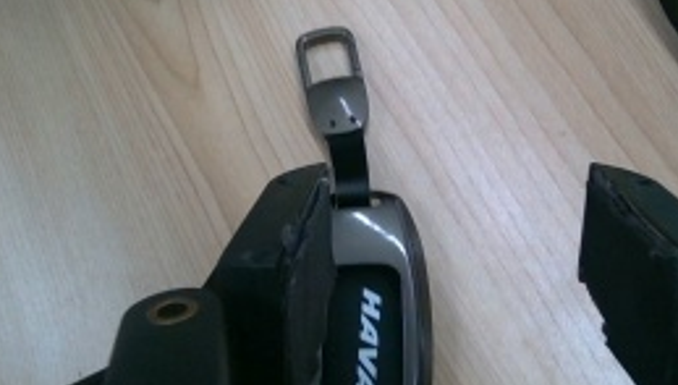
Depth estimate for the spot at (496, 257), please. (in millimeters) 184 mm.
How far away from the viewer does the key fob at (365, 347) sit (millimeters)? 172 mm.
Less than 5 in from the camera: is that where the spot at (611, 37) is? Nope.
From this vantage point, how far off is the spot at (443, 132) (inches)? 7.7 in.
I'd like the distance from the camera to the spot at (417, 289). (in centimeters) 16.9 cm.
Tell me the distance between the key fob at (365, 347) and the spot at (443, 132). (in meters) 0.077 m.
